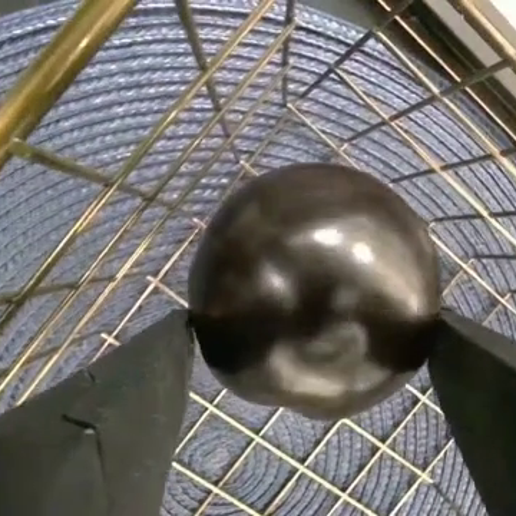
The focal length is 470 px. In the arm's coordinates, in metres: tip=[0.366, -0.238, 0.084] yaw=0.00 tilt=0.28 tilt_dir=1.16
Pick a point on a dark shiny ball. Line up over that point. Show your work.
Dark shiny ball: at (314, 291)
Where the gripper would land: (321, 333)
Offset right in the picture ~ -0.006 m
Offset up in the picture ~ 0.014 m
Picture right, in the arm's axes = (cos(yaw), sin(yaw)) = (cos(0.00), sin(0.00)) = (1.000, 0.000)
Picture up, in the arm's axes = (-sin(yaw), cos(yaw)) = (0.000, 1.000)
Move = offset right * picture right + offset up * picture up = -0.006 * (1.000, 0.000) + 0.014 * (0.000, 1.000) = (-0.006, 0.014) m
New position = tip + move = (0.366, -0.238) + (-0.006, 0.014) = (0.360, -0.224) m
Distance to move = sqrt((-0.006)**2 + 0.014**2) = 0.015 m
Lined up to begin with (within 0.02 m)? 0.015 < 0.02, so yes
